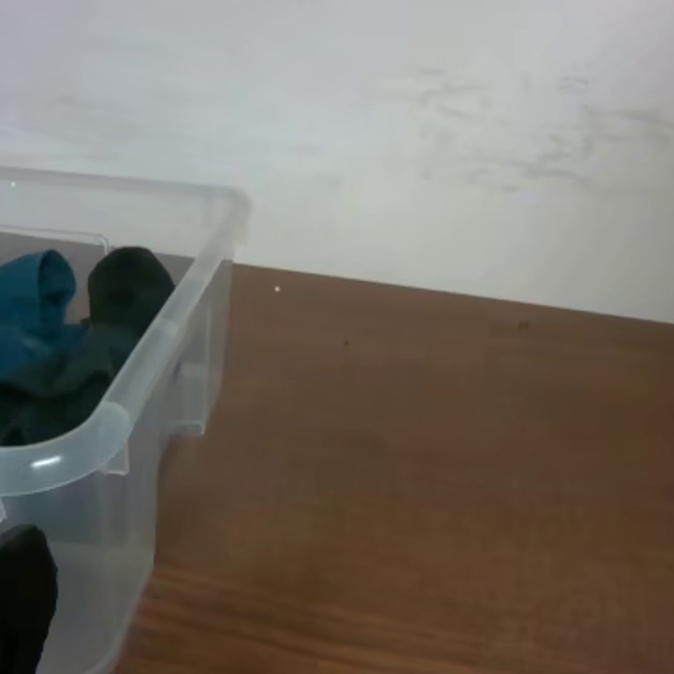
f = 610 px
The left/right displacement of the black garment near <30, 405> relative to the tool tip is 12.6 cm left.
